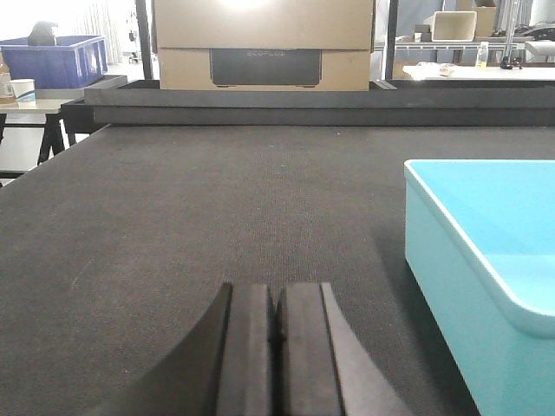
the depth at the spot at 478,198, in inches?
Looks like 16.7 in.
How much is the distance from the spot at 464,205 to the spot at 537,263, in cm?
About 9.0 cm, straight-line.
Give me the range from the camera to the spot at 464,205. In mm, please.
About 428 mm from the camera.
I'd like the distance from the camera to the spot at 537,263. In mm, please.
425 mm from the camera.
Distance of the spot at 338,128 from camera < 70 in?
yes
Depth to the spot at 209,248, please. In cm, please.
About 46.1 cm.
